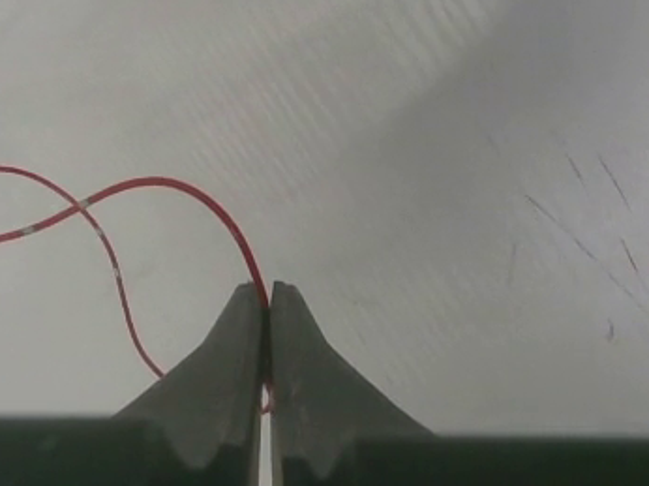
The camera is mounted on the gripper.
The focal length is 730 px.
Looking at this photo, what's the depth of pixel (184, 175)?
1) 1.26 m 2) 2.75 m 3) 0.27 m 4) 0.58 m
Answer: 3
Looking at this photo, what's the depth of pixel (646, 276)?
1) 1.04 m 2) 0.49 m 3) 0.23 m
Answer: 3
Looking at this photo, what's the depth of pixel (618, 17)?
1) 0.03 m 2) 0.11 m 3) 0.06 m 4) 0.20 m
Answer: 4
Looking at this photo, what's the depth of pixel (543, 218)?
1) 2.27 m 2) 0.49 m 3) 1.06 m 4) 0.23 m
Answer: 4
Looking at this photo, what's the depth of pixel (469, 293)?
1) 0.15 m 2) 0.09 m 3) 0.25 m
Answer: 3
